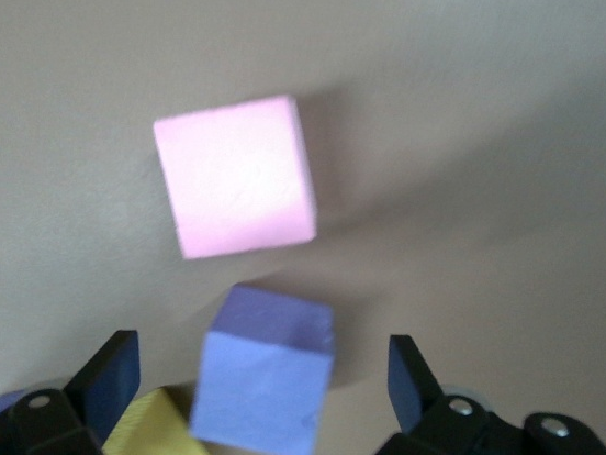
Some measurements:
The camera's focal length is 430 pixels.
Is it the purple block seen at (269, 342) or the yellow block seen at (152, 428) that is farther from the gripper's fingertips? Return JSON.
=> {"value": "yellow block"}
In the camera image, is the pink cube seen at (233, 161) up or down from the purple block seen at (269, 342)? Return JSON.
=> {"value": "up"}
Is the pink cube seen at (233, 161) on the left-hand side of the gripper? Return JSON.
=> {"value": true}
After a forward step of 1.1 centimetres, would the gripper's fingertips sit beyond the pink cube seen at (233, 161)? Return JSON.
=> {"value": false}
